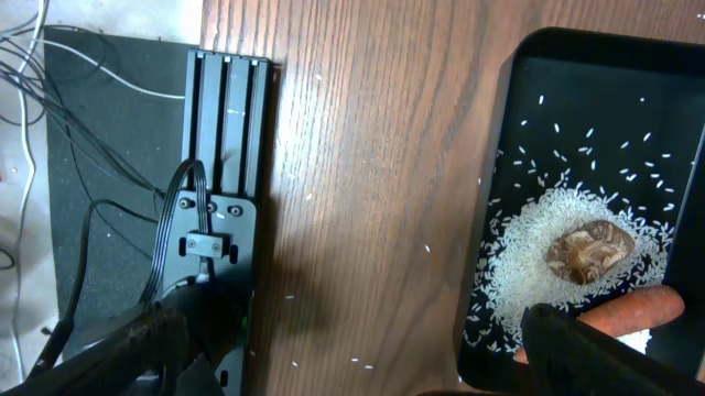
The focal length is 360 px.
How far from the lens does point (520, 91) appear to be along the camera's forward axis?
27.1 centimetres

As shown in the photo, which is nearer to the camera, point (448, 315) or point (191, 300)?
point (191, 300)

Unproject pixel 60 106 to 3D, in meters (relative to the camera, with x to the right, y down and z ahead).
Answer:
(-0.235, -0.074, 0.281)

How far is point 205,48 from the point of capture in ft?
0.88

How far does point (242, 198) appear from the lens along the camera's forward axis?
10.37 inches

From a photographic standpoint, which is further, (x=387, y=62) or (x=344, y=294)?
(x=344, y=294)

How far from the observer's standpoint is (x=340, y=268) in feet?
0.99

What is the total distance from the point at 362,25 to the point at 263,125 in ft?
0.35

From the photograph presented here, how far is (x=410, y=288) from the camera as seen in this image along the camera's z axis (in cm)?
30.6

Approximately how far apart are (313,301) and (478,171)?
17.6 cm

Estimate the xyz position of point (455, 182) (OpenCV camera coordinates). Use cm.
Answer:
(8.0, -1.3, 28.8)

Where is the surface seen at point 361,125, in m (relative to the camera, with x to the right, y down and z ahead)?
(0.005, -0.057, 0.280)

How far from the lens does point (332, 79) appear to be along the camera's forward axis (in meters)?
0.27

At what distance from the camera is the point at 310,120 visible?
0.917 feet

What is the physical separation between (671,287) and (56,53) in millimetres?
528

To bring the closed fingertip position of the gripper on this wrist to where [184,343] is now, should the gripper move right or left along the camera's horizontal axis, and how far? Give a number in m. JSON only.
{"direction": "left", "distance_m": 0.045}

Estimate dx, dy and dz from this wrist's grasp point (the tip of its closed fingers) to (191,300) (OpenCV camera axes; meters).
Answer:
(-0.116, 0.039, 0.158)

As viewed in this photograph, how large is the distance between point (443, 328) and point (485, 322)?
0.04 metres

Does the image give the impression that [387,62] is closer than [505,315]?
Yes

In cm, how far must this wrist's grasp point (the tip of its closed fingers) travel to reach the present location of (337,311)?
22.5

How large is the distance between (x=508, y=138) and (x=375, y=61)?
0.391 feet

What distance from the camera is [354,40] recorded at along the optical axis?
0.880 ft

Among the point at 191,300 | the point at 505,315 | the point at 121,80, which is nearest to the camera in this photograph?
the point at 191,300

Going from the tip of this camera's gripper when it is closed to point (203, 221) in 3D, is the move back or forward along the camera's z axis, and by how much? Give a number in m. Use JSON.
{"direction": "forward", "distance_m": 0.166}

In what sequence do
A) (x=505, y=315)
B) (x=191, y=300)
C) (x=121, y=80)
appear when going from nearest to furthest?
(x=191, y=300), (x=121, y=80), (x=505, y=315)

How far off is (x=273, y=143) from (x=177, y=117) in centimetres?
7.9

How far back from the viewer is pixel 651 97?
0.891 feet
